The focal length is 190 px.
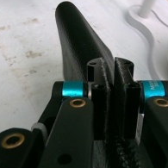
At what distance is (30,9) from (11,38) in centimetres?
7.5

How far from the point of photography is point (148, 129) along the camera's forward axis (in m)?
0.075

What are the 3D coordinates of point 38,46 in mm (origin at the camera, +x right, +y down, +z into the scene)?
(-66, -54, 276)

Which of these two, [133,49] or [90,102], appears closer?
[90,102]

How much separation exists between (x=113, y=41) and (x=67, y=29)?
14.4 centimetres

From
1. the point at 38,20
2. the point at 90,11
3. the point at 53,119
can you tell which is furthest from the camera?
the point at 90,11

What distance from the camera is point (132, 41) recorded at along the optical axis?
1.019ft

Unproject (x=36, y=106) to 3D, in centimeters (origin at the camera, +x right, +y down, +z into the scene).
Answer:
(-5.5, 2.6, 22.3)

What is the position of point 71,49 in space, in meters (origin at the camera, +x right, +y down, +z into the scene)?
(-0.010, -0.030, 0.162)

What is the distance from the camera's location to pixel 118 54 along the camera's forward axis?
28.9cm

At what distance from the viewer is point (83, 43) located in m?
0.155

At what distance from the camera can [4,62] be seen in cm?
25.3

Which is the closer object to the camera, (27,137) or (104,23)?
(27,137)

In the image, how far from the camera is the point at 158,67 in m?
0.265

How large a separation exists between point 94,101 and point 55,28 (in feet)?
0.786

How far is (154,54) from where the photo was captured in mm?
280

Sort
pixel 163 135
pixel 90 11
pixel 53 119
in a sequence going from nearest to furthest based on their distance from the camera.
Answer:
pixel 163 135
pixel 53 119
pixel 90 11

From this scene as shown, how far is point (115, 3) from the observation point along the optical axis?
0.369 metres

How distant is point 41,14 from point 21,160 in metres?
0.306

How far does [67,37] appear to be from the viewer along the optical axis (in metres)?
0.172

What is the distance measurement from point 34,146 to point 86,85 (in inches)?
1.66

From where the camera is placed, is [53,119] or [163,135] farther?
[53,119]

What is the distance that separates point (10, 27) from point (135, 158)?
0.277 metres
